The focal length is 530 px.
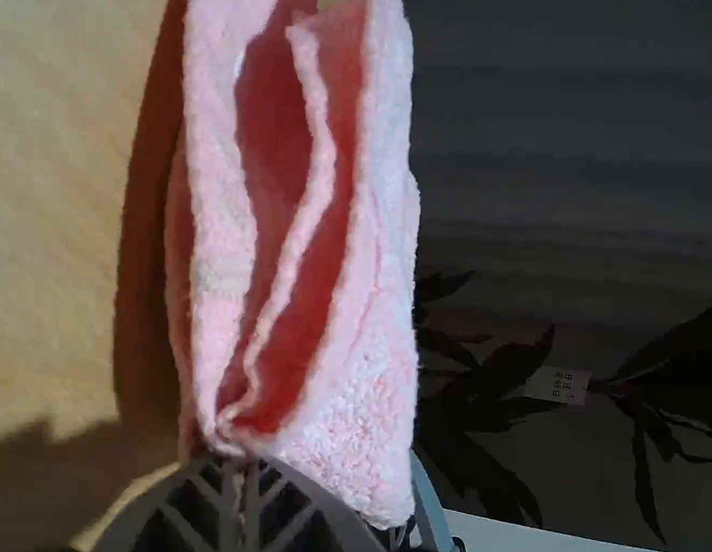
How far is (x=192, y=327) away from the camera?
11.5 cm

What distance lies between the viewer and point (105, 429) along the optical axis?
0.107 meters

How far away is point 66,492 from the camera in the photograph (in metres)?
0.095

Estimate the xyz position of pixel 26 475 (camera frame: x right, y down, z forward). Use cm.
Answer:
(-6.0, 3.7, 8.4)

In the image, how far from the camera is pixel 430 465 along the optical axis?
1201mm

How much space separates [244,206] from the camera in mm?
128

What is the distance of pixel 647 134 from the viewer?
37.51 inches

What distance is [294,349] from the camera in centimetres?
12.5

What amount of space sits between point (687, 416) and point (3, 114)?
4.308 feet

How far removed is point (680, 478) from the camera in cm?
113.9

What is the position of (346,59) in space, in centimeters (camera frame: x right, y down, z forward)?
(-0.1, -5.9, 14.3)

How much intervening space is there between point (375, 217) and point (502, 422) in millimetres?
1178

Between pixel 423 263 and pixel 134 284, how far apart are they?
1.270m

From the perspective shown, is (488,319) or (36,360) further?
(488,319)

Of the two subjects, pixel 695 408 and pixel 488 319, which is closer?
pixel 695 408

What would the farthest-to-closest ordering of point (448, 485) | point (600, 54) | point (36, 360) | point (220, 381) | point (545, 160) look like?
point (448, 485) > point (545, 160) > point (600, 54) > point (220, 381) > point (36, 360)

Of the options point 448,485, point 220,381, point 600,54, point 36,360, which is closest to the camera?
point 36,360

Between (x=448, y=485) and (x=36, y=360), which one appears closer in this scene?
(x=36, y=360)

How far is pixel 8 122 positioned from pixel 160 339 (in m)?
0.066

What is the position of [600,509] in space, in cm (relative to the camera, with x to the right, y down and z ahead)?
(55.2, 50.5, 115.4)

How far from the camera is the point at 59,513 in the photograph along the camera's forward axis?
0.093m

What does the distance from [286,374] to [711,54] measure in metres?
0.961

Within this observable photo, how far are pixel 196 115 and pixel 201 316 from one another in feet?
0.151
